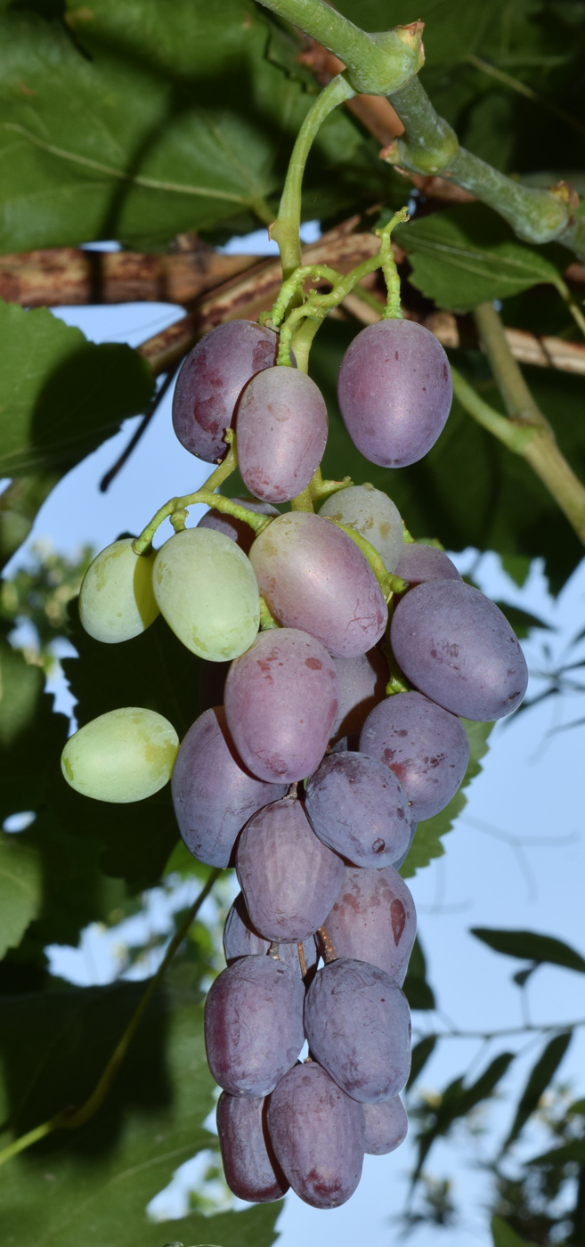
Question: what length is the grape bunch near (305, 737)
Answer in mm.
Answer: 169 mm

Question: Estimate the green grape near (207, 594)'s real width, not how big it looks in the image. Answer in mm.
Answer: 17 mm

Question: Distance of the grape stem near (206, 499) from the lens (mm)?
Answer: 256 mm

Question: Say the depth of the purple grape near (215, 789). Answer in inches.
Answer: 10.2 in

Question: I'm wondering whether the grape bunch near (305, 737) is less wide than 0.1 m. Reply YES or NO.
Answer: YES

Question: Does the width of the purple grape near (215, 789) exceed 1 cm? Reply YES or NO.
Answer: YES

